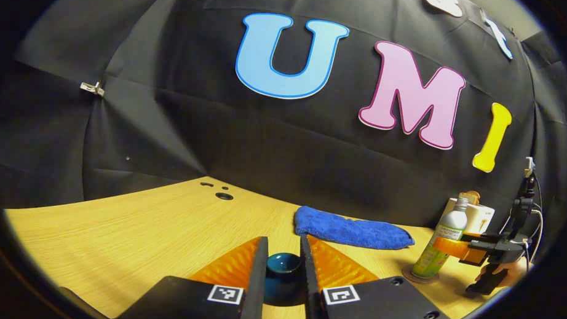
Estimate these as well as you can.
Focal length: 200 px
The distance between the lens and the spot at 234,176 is 26.6 inches.
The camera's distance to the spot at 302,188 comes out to 24.4 inches.
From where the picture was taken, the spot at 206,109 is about 23.5 inches away.
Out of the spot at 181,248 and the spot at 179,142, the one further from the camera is the spot at 179,142.
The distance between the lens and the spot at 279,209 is 22.7 inches.
